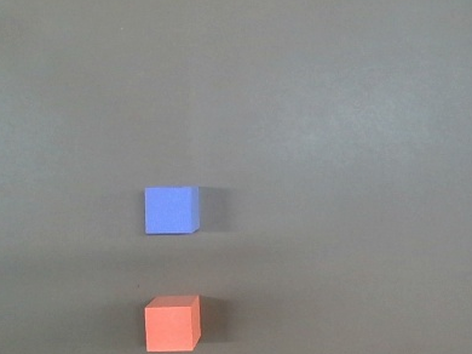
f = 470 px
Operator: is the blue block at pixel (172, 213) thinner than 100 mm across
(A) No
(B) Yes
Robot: (B) Yes
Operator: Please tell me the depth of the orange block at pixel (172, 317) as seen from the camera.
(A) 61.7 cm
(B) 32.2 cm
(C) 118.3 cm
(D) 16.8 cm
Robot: (A) 61.7 cm
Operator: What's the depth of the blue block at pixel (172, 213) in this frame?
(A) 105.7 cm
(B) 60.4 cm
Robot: (B) 60.4 cm
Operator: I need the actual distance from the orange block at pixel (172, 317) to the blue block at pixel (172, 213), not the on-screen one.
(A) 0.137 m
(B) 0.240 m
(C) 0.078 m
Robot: (A) 0.137 m
